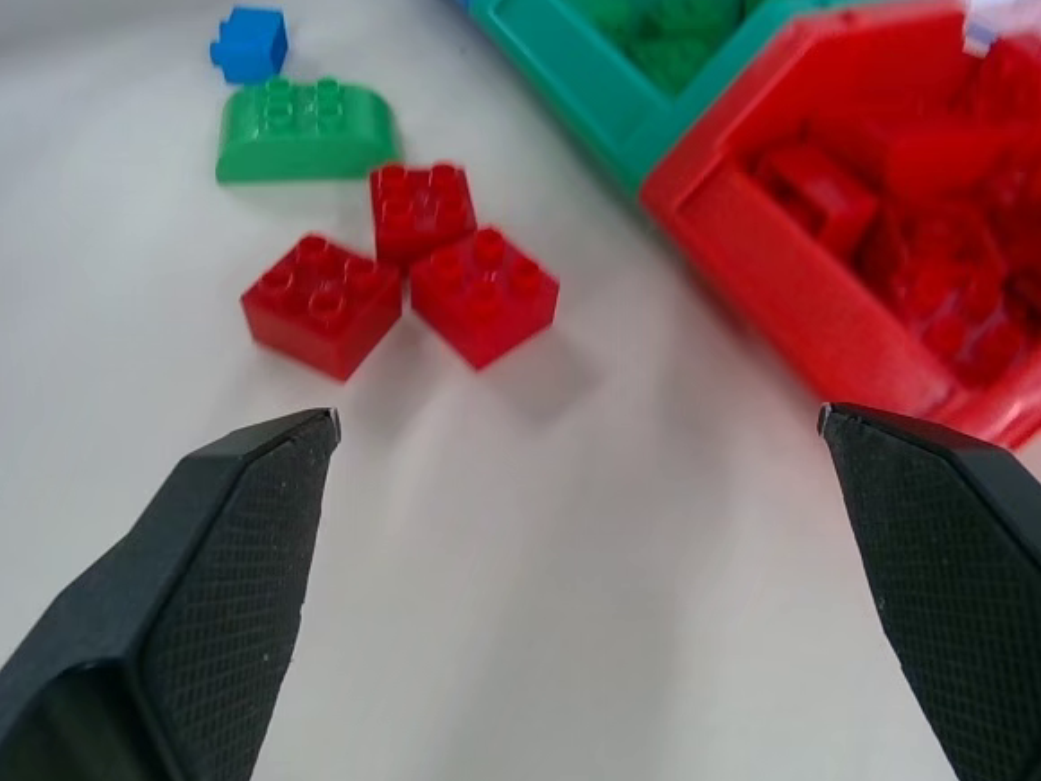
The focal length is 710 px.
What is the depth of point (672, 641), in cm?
16.4
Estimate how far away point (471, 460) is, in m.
0.188
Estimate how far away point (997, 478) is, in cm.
7.2
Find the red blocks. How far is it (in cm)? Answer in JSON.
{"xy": [390, 277], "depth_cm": 20.2}
